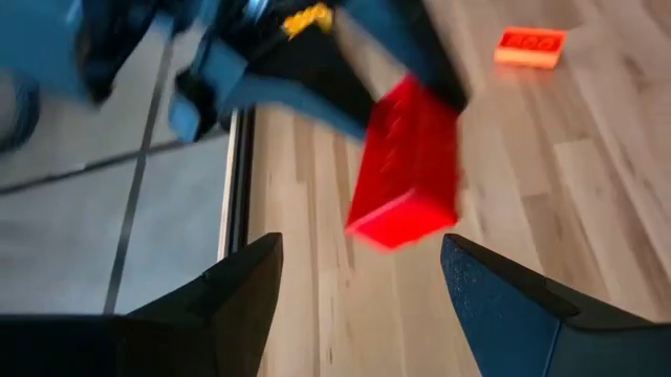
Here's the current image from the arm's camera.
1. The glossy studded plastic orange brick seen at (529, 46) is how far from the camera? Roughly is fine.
Approximately 15 in
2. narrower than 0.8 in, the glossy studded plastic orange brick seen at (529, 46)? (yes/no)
No
